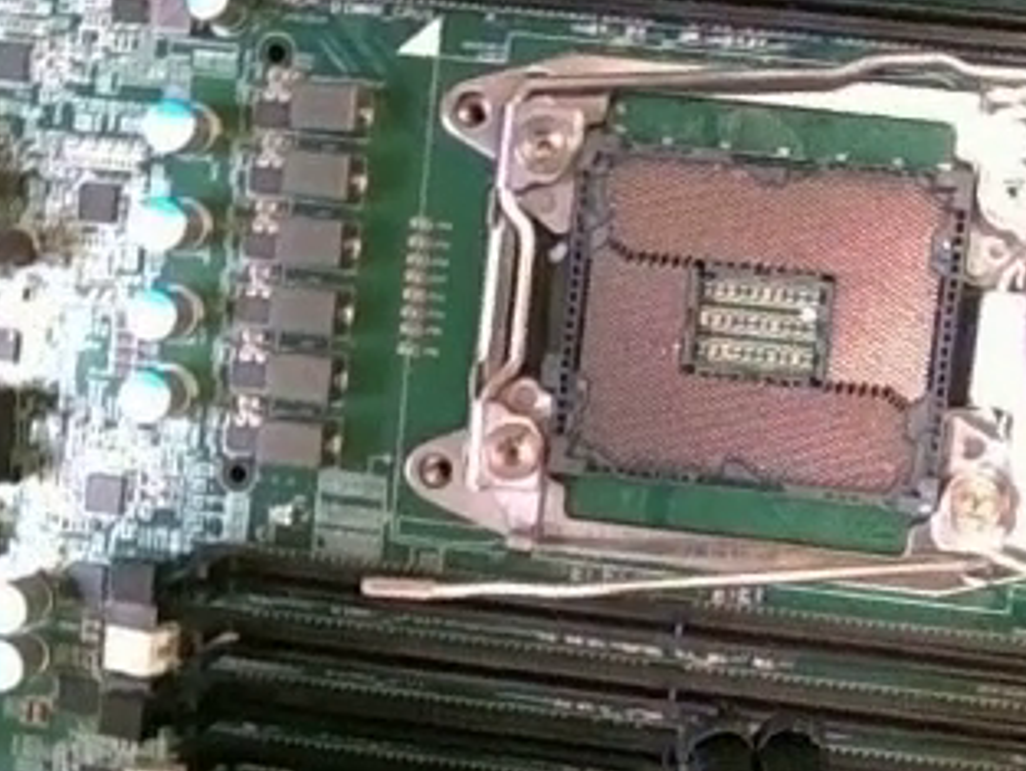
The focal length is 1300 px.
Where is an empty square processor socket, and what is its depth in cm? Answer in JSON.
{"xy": [745, 296], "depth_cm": 19.6}
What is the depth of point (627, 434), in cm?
19.7
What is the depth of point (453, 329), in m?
0.200
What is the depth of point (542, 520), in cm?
19.9
